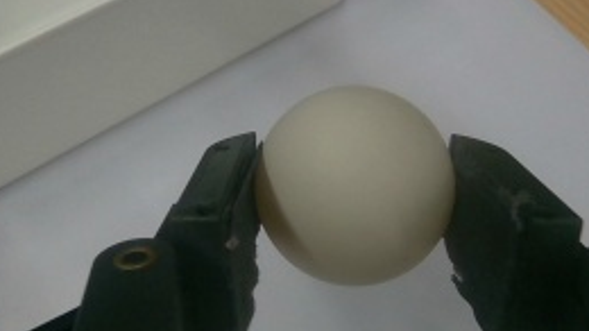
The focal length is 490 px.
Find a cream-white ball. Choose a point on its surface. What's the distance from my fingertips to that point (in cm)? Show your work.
Where the fingertips would meet: pixel (341, 186), depth ≈ 11.2 cm
Cream-white ball: pixel (356, 184), depth ≈ 8.7 cm
Forward = object depth - fingertip depth = 8.7 - 11.2 = -2.5 cm
Right of the fingertips ≈ 0.1 cm
Down from the fingertips ≈ -0.2 cm
Straight-line distance = √(forward² + right² + down²) = √((-2.5)² + 0.1² + (-0.2)²) = 2.5 cm
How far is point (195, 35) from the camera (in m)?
0.24
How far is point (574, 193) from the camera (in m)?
0.27
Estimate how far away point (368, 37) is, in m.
0.31
